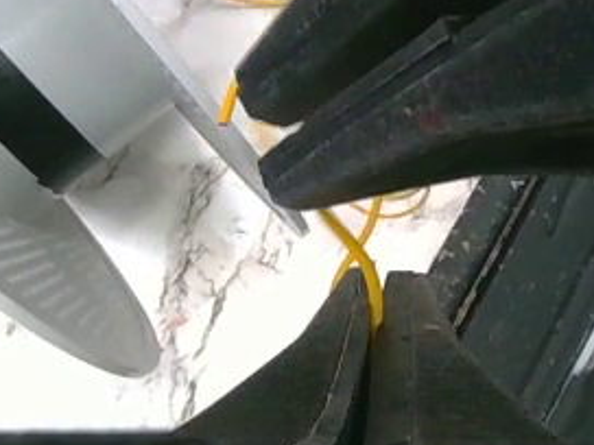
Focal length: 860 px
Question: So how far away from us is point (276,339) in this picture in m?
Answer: approximately 0.40 meters

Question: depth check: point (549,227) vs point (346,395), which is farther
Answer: point (549,227)

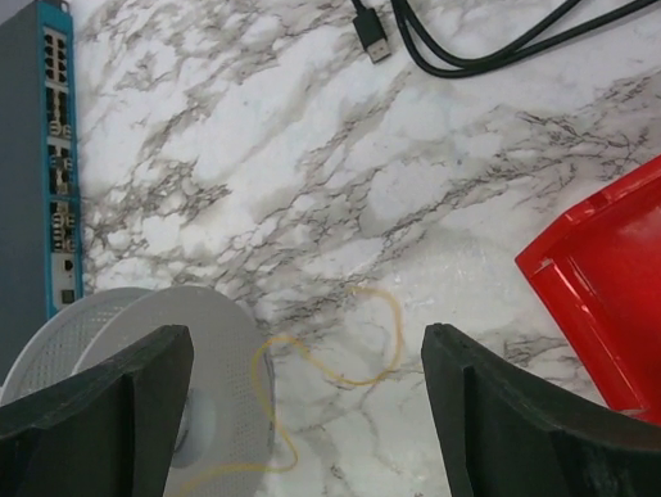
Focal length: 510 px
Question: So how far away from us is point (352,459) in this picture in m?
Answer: approximately 0.39 meters

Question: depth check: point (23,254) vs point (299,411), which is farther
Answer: point (23,254)

